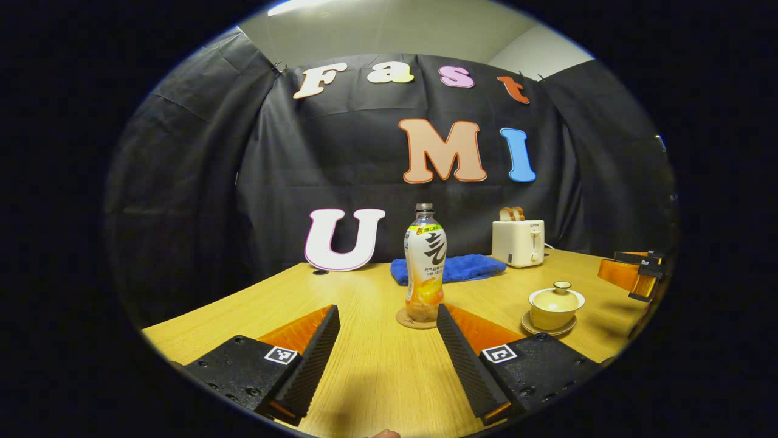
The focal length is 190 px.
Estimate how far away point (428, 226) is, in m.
0.260
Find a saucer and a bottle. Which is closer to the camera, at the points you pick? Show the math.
Saucer: at (527, 326), depth: about 16.8 cm
Bottle: at (425, 244), depth: about 25.3 cm
Comparison: 16.8 < 25.3
Answer: saucer
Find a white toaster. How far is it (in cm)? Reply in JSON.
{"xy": [517, 235], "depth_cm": 46.9}
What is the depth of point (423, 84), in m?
0.715
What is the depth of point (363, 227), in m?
0.703
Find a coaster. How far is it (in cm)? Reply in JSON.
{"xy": [401, 317], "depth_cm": 28.2}
